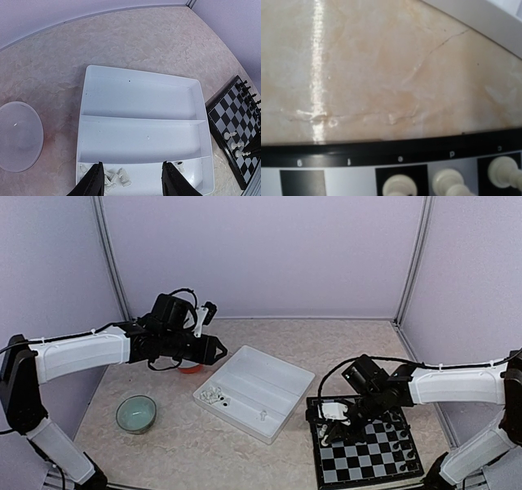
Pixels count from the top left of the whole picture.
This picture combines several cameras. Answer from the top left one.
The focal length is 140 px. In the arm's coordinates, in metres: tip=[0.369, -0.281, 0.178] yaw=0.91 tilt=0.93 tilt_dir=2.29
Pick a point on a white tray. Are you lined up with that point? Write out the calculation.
White tray: pixel (140, 87)
Where the gripper would land if lowered vertically: (111, 166)
Gap right in the picture ≈ 0.063 m
Gap up in the picture ≈ 0.164 m
Picture right, in the arm's axes = (cos(yaw), sin(yaw)) = (cos(0.91), sin(0.91)) = (0.614, 0.790)
Picture up, in the arm's axes = (-sin(yaw), cos(yaw)) = (-0.790, 0.614)
Move = gap right × picture right + gap up × picture up = 0.063 × (0.614, 0.790) + 0.164 × (-0.790, 0.614) = (-0.091, 0.150) m
New position = tip + move = (0.369, -0.281) + (-0.091, 0.150) = (0.278, -0.131) m
Length of the move = √((-0.091)² + 0.150²) = 0.175 m
Lined up (within 0.02 m)? 0.175 ≥ 0.02, so no
